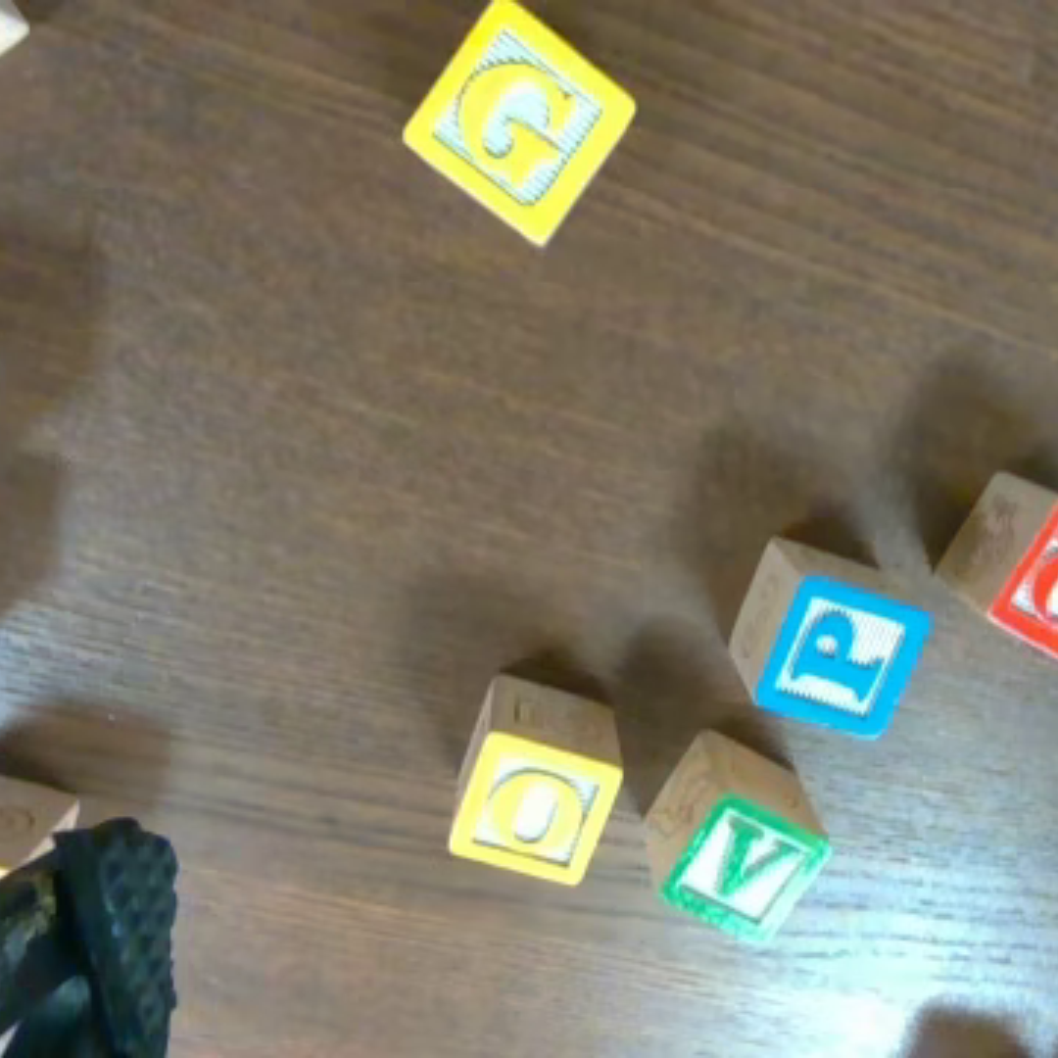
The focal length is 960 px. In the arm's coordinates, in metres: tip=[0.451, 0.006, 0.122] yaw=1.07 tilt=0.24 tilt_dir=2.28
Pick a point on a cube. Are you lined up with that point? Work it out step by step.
Cube: at (518, 121)
Going straight down, the gripper lands at: (589, 550)
Offset right in the picture ≈ -0.013 m
Offset up in the picture ≈ 0.086 m
Picture right, in the arm's axes = (cos(yaw), sin(yaw)) = (cos(1.07), sin(1.07)) = (0.480, 0.877)
Picture up, in the arm's axes = (-sin(yaw), cos(yaw)) = (-0.877, 0.480)
Move = offset right × picture right + offset up × picture up = -0.013 × (0.480, 0.877) + 0.086 × (-0.877, 0.480) = (-0.082, 0.030) m
New position = tip + move = (0.451, 0.006) + (-0.082, 0.030) = (0.369, 0.036) m
Length of the move = √((-0.082)² + 0.030²) = 0.087 m
Lined up (within 0.02 m)? 0.087 ≥ 0.02, so no
